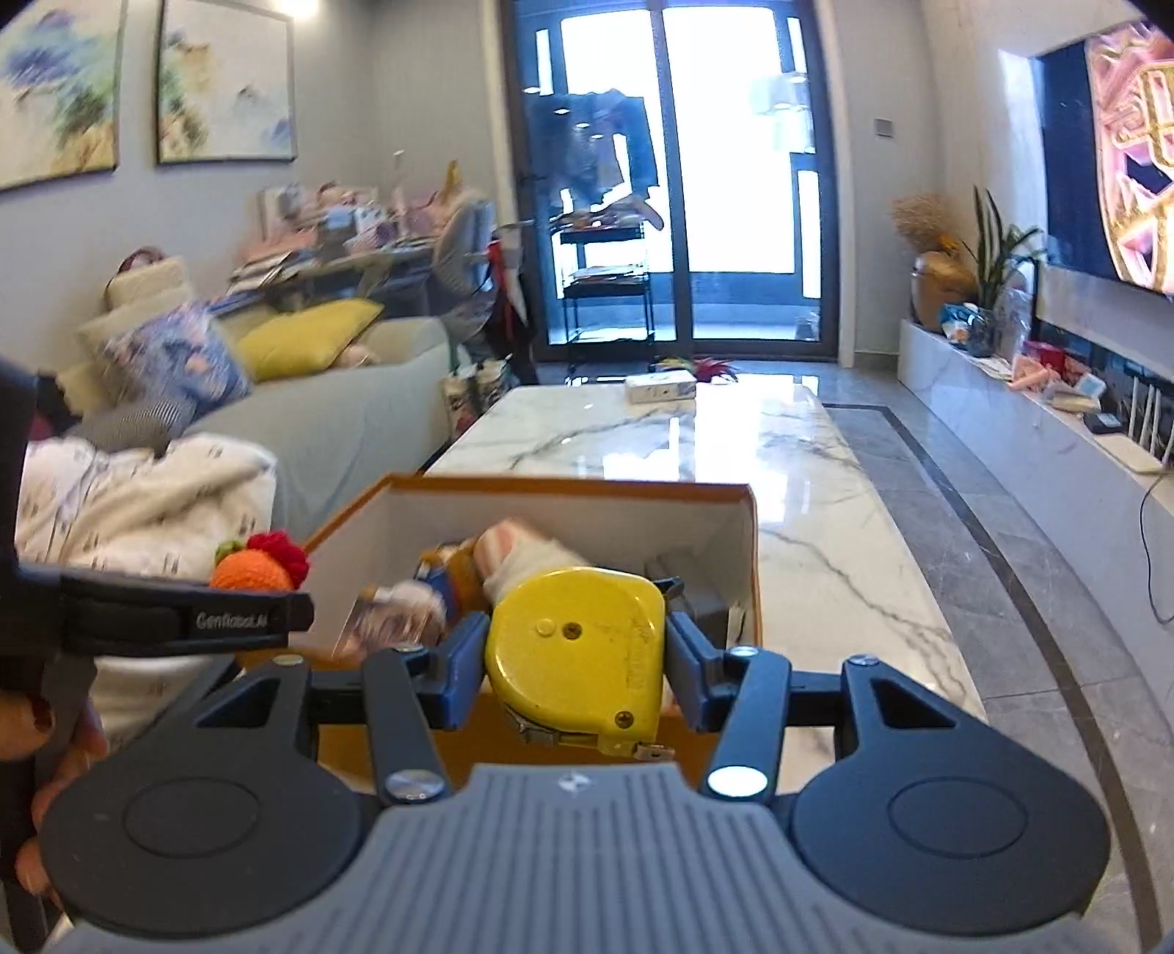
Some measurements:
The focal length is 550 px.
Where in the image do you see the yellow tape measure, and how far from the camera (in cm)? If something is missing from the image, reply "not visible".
580,654, 11.0 centimeters
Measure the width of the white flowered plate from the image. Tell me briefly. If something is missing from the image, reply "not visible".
not visible
